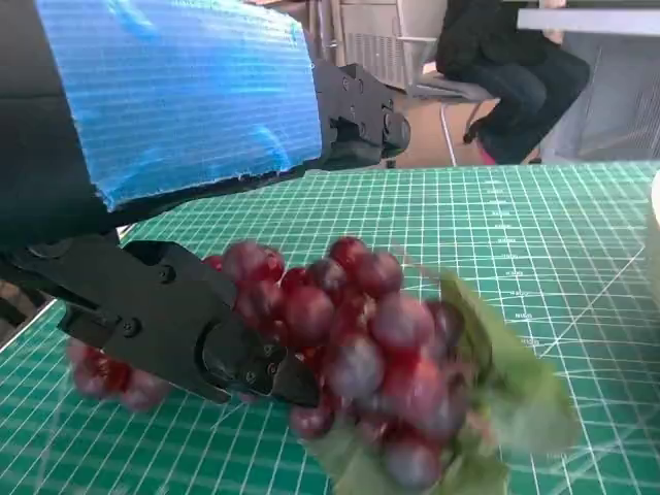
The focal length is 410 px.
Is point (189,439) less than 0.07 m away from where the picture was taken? no
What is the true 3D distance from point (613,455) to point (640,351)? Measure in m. 0.055 m
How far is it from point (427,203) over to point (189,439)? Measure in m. 0.212 m
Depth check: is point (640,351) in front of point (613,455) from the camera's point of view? no
